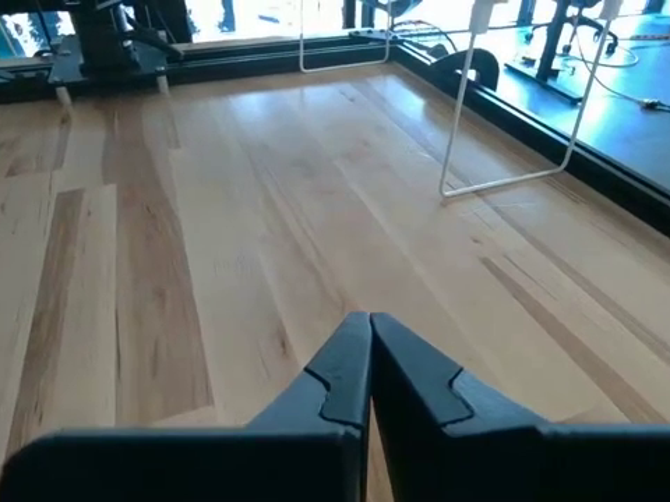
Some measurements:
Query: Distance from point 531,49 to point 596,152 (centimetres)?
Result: I'd say 365.0 centimetres.
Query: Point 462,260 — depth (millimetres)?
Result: Somewhere near 299 millimetres.
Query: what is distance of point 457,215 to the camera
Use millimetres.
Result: 339 millimetres from the camera.
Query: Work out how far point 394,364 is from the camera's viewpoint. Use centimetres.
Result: 8.0 centimetres from the camera.
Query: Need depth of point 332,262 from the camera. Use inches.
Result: About 11.6 inches from the camera.
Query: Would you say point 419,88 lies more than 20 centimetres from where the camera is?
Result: yep
